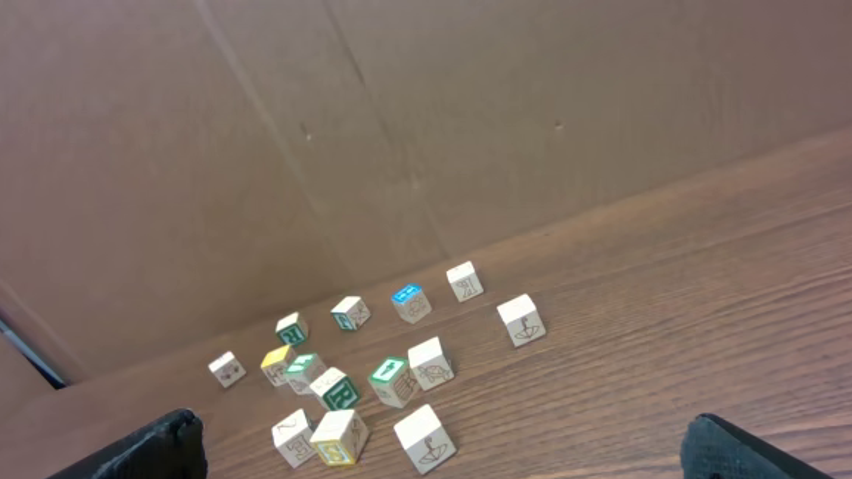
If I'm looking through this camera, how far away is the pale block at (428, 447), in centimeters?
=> approx. 33.2 cm
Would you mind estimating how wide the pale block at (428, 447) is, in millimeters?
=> approx. 30 mm
